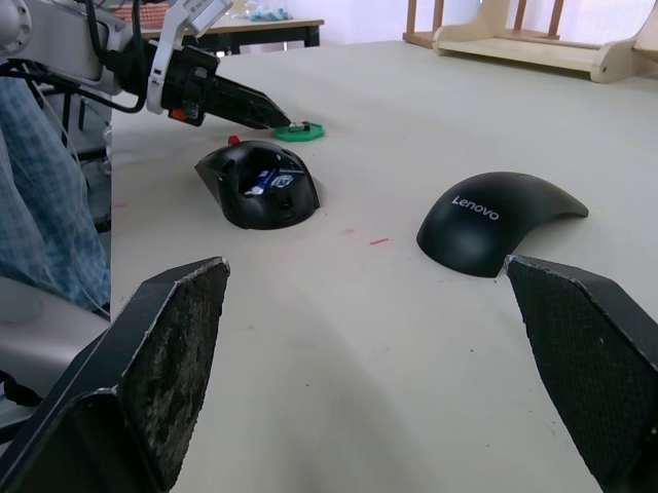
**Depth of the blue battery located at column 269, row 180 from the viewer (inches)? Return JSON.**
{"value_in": 9.7}

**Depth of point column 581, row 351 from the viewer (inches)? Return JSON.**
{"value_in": 2.9}

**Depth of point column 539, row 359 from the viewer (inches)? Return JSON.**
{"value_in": 3.5}

